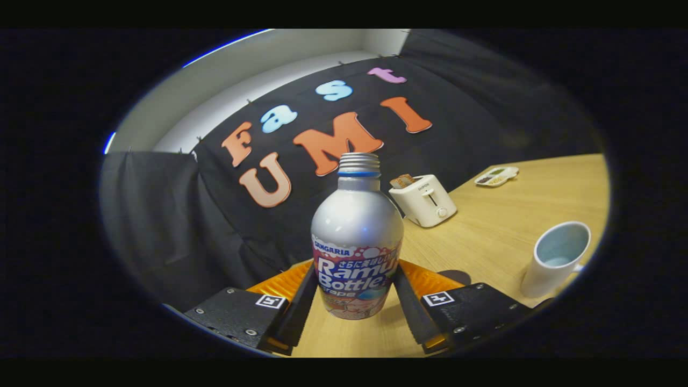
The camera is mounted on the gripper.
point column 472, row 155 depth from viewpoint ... 72.2 centimeters
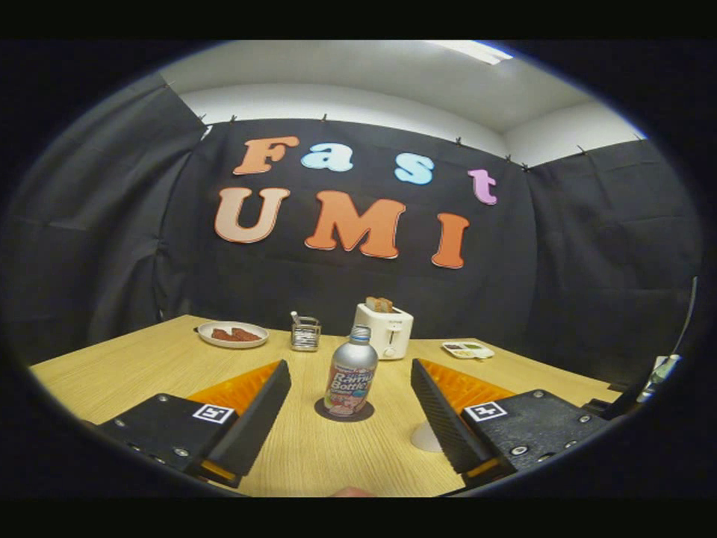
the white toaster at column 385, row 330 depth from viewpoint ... 62.4 centimeters
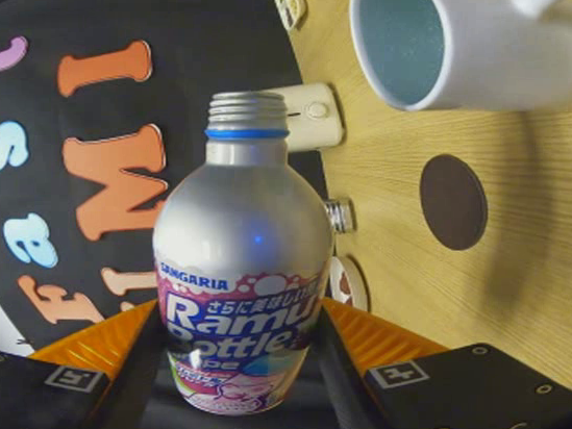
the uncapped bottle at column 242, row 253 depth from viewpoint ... 10.2 centimeters
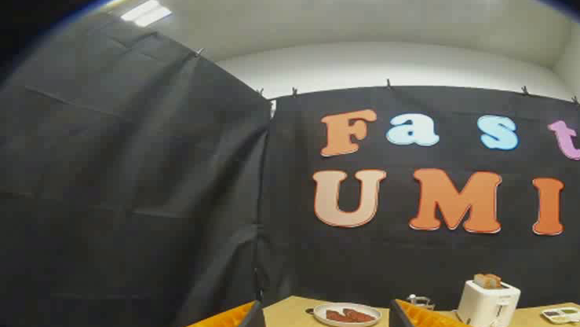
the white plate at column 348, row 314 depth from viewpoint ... 70.3 centimeters
